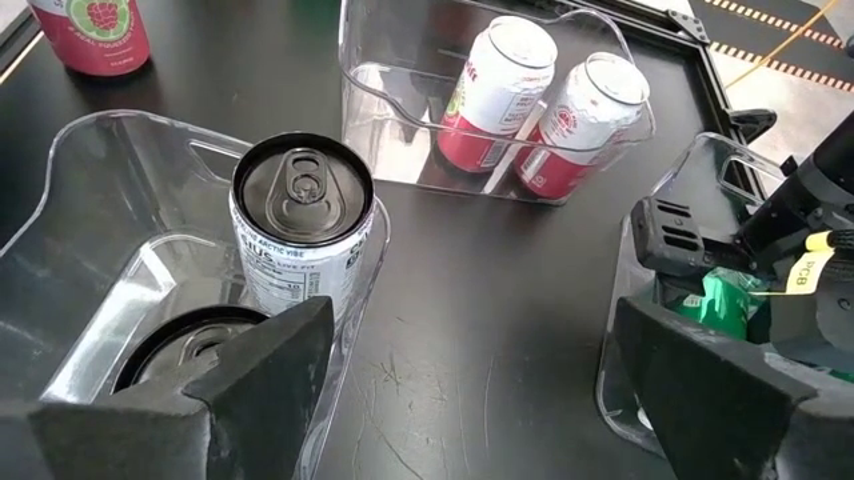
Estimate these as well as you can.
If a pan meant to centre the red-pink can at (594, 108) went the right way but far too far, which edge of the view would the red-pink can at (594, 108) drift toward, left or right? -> left
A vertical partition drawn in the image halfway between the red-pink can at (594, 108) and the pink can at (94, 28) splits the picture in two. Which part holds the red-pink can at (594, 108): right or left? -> right
